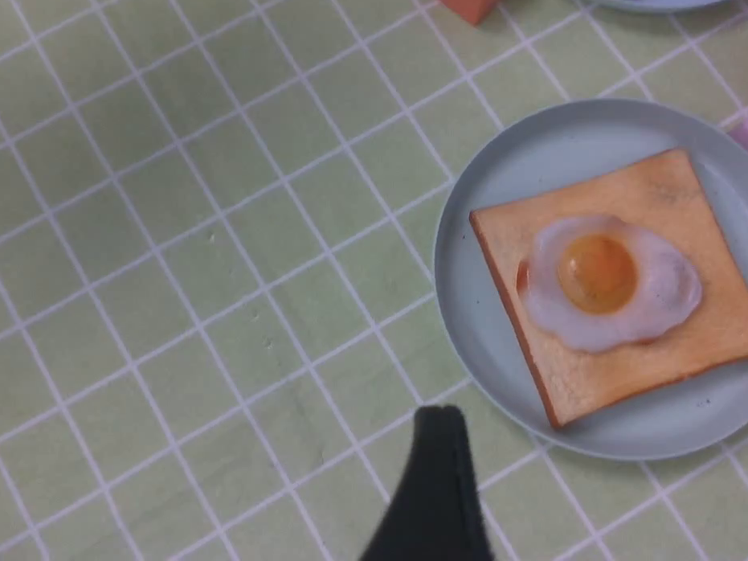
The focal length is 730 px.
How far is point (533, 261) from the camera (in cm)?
36.4
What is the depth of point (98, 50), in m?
0.42
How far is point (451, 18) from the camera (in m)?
0.42
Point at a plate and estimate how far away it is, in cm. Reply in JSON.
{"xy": [583, 137], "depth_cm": 40.1}
